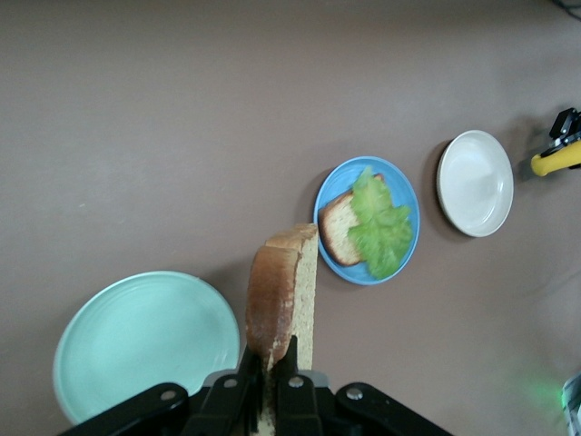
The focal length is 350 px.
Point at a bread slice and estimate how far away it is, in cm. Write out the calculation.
Position in the image: (338, 217)
Opposite edges: (335, 199), (346, 265)
Span in the image = √((346 - 335)² + (265 - 199)²) = 67 px
Physical span ≈ 10.2 cm
Depth = focal length · physical span / span in the image = 350 · 10.2 / 67 = 53.3 cm
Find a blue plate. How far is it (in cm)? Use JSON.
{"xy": [160, 326], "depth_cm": 43.4}
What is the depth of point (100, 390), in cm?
40.4
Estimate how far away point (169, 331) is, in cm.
43.8
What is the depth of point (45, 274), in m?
0.390
